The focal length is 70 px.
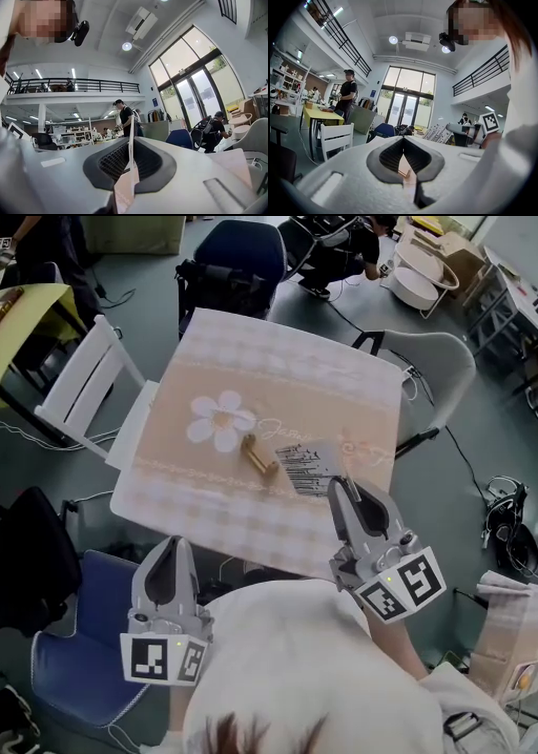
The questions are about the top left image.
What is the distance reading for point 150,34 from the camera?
325.6cm

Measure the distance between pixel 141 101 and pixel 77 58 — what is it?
4902 mm

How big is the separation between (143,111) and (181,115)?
2.464 meters

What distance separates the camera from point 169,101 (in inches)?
148.57

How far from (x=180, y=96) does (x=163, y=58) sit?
240.9cm

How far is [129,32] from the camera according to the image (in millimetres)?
2719

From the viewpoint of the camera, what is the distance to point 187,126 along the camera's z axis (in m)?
2.987

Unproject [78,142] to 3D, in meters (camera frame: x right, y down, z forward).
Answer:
(-2.180, 1.467, 2.463)

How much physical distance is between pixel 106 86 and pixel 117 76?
3.876 feet

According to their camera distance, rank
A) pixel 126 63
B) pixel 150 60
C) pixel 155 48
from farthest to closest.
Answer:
pixel 126 63 > pixel 150 60 > pixel 155 48

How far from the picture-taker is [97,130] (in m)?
6.721

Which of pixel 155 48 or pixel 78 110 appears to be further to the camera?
pixel 78 110

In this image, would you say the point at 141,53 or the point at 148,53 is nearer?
the point at 148,53

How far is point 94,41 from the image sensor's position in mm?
3277

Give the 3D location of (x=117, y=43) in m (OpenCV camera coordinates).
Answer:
(-1.044, -4.019, 3.750)

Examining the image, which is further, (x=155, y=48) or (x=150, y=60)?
(x=150, y=60)

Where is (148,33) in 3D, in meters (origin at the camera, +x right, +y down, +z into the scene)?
(0.861, -4.280, 3.148)

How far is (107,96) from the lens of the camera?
11.556ft

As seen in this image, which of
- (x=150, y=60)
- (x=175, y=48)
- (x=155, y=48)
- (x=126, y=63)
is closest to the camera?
(x=175, y=48)

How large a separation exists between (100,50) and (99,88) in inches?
110.89

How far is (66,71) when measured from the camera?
3.995 m

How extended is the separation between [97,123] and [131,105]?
3938mm

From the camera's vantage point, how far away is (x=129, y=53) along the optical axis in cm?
460.4
